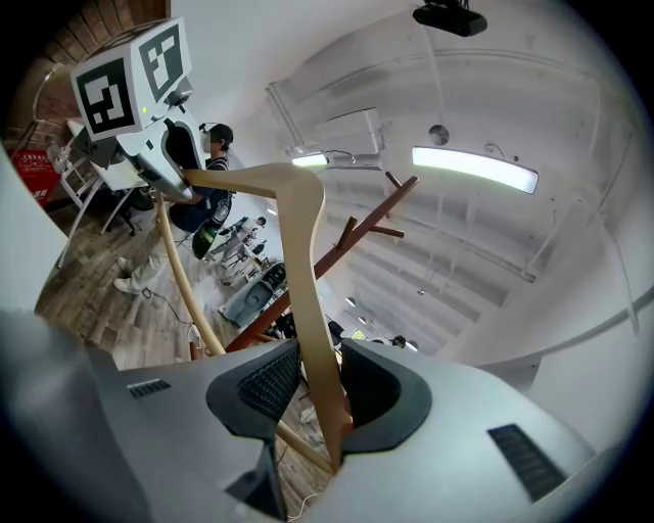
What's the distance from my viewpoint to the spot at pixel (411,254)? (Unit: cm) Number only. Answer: 336.5
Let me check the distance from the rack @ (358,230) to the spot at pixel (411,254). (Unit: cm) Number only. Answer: 355.2
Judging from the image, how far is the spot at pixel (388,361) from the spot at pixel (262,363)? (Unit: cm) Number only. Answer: 6.2
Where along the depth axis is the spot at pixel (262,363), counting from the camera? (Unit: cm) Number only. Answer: 6.5
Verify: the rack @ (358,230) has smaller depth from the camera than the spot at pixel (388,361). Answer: no
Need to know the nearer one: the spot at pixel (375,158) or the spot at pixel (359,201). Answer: spot at pixel (375,158)
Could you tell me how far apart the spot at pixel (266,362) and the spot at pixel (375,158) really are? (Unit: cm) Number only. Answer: 202.5
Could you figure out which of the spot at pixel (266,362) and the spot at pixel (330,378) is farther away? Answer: spot at pixel (330,378)
